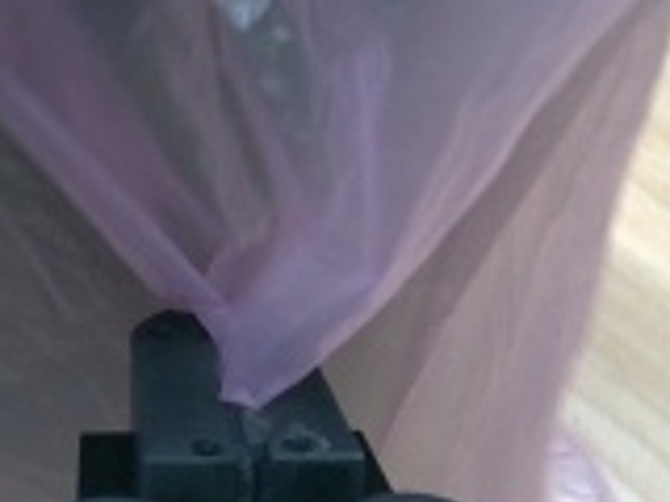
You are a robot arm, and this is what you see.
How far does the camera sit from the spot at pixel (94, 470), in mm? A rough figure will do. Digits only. 85
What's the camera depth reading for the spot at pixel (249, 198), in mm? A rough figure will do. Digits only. 109
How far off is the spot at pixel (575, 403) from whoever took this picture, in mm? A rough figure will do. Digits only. 275
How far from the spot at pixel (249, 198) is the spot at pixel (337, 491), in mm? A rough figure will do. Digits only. 41
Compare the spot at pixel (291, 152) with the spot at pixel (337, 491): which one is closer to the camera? spot at pixel (337, 491)
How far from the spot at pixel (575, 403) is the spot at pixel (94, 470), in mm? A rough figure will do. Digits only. 211
